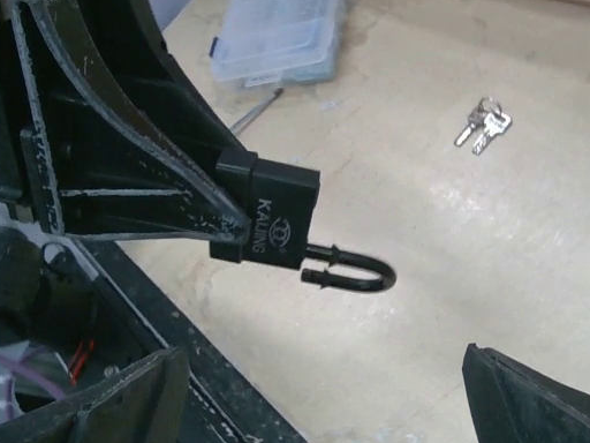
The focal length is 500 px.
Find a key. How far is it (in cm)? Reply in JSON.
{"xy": [498, 120], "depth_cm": 41.9}
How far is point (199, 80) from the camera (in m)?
0.60
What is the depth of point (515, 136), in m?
0.41
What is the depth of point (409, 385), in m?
0.37
